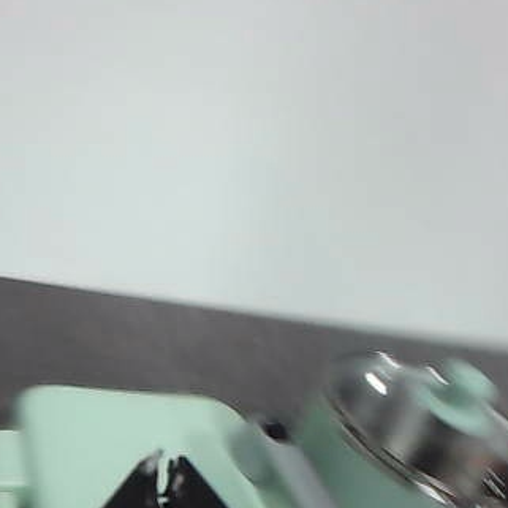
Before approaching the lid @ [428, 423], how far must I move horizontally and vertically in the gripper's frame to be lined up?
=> Right: 16.9 centimetres / down: 16.0 centimetres.
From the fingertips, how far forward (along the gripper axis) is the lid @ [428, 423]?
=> About 30.4 centimetres.
